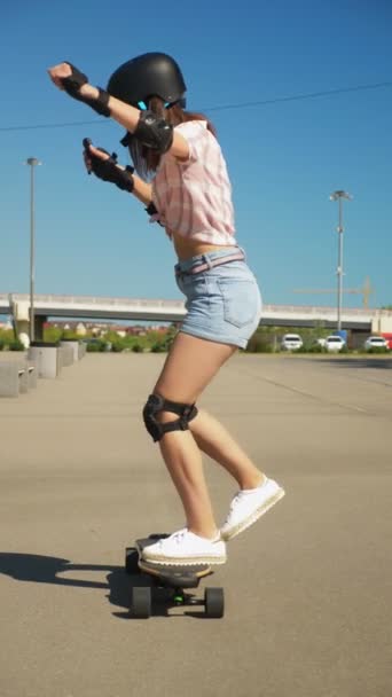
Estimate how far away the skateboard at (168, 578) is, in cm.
274.4
